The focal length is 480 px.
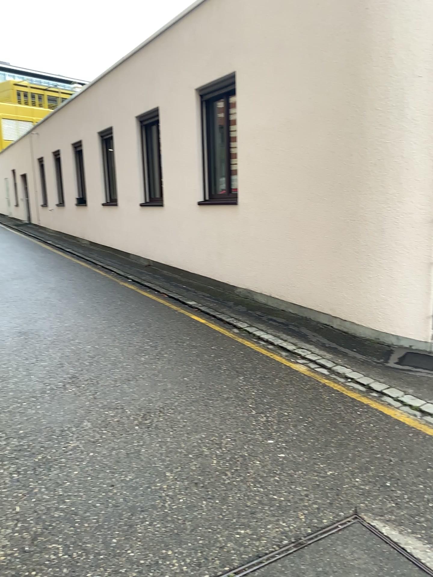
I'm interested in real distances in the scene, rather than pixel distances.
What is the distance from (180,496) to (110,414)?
105 cm

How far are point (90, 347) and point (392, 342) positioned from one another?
2978mm

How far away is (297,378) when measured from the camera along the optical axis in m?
4.09

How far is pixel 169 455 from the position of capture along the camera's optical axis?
2.85 metres

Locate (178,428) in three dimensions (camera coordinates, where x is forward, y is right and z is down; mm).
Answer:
(3178, -248, 969)

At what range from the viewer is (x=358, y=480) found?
2.63 meters

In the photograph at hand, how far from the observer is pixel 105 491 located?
2490 millimetres

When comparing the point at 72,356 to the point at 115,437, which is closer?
the point at 115,437

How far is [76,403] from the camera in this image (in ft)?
11.5

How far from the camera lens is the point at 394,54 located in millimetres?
4391

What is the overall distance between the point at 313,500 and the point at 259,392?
1.37m

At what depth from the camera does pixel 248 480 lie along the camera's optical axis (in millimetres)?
2623

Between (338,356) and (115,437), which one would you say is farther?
(338,356)

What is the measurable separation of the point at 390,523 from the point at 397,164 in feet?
10.8

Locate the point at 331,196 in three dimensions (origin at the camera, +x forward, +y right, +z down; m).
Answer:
(5.00, 1.21, -0.90)

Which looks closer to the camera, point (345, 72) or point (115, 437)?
point (115, 437)

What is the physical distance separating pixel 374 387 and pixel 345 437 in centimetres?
93

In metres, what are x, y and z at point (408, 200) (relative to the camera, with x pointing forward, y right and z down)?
(4.50, 1.81, -0.77)

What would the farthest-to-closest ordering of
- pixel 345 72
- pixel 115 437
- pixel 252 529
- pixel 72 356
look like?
pixel 345 72
pixel 72 356
pixel 115 437
pixel 252 529

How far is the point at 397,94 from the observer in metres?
4.41

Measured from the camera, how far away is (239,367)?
14.1ft

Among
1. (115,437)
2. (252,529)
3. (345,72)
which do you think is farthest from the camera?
(345,72)

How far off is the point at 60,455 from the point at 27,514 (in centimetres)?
51
